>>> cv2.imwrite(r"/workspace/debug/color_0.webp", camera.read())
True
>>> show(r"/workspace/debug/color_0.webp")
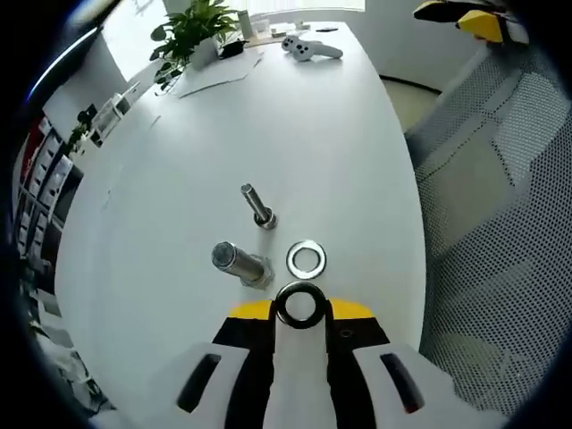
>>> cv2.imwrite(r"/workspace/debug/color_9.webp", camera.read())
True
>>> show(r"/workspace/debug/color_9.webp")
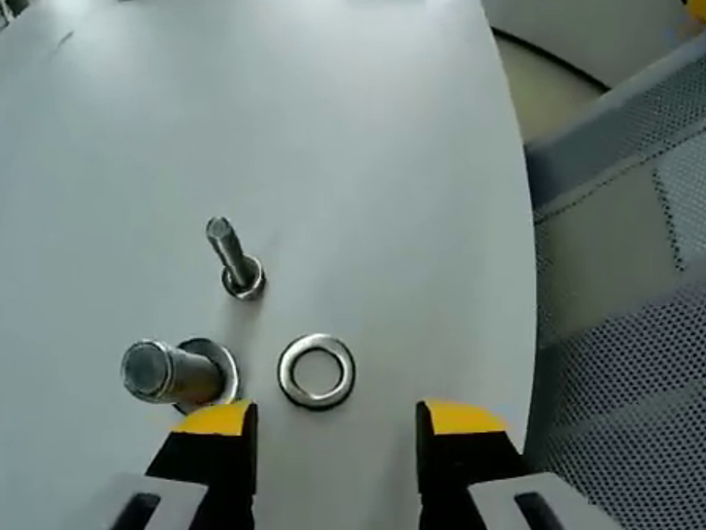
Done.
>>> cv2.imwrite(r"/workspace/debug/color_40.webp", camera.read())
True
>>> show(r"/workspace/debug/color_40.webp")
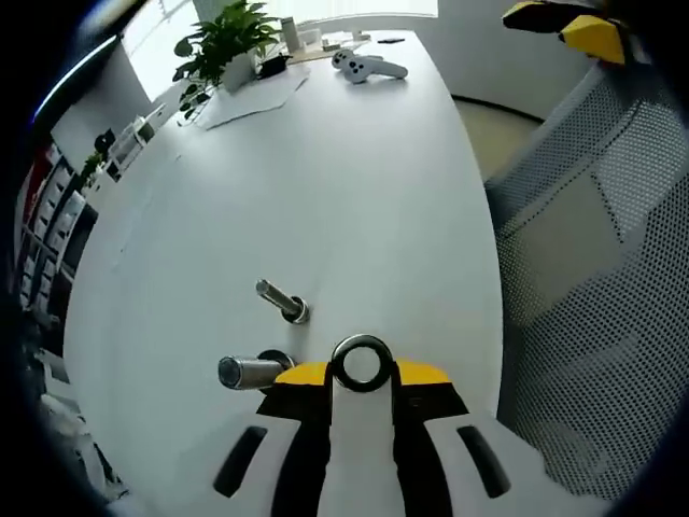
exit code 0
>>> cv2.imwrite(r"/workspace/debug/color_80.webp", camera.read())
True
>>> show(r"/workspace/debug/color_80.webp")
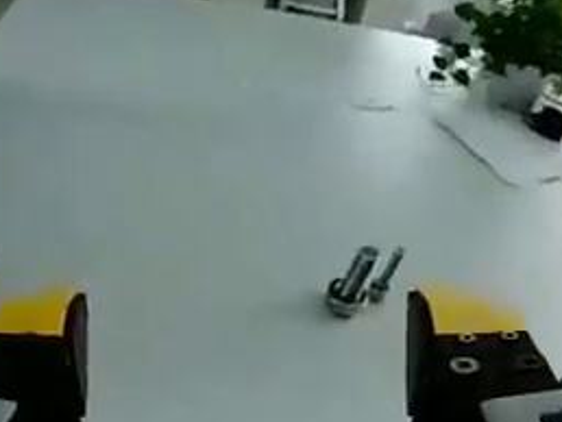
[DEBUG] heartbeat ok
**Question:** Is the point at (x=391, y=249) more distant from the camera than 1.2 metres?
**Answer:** Nope

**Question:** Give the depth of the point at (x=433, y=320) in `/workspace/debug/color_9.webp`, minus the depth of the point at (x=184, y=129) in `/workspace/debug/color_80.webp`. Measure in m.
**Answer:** -0.423

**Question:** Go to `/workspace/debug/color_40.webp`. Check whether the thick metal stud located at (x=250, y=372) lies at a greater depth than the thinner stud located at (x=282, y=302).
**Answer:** Nope

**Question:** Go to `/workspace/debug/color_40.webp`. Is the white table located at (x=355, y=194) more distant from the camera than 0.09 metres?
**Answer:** Yep

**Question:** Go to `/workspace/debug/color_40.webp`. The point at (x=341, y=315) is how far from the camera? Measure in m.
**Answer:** 0.172

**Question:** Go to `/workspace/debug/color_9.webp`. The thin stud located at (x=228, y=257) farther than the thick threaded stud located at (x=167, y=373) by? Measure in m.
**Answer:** 0.037

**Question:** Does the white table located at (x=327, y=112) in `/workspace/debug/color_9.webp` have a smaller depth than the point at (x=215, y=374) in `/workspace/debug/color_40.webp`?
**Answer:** Nope

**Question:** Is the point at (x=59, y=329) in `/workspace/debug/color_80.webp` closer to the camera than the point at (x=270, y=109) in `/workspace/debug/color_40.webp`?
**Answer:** Yep

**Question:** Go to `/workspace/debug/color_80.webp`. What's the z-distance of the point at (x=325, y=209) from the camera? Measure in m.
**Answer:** 0.531

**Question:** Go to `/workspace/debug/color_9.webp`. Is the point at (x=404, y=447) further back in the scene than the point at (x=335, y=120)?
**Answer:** Nope

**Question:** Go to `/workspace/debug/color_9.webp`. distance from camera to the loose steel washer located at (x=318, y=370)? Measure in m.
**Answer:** 0.151

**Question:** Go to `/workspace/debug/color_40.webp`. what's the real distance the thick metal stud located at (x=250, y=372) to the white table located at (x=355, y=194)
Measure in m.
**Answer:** 0.184

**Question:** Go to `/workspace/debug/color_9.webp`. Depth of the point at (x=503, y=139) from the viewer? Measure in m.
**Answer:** 0.228

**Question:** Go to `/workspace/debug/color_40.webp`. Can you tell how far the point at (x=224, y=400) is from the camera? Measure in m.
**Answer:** 0.147

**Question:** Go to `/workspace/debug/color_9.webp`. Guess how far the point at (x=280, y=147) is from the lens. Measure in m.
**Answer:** 0.197

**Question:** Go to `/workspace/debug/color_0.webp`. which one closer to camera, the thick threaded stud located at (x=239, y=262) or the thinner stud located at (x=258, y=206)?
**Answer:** thick threaded stud

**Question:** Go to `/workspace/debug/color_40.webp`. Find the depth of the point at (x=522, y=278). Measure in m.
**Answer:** 0.174

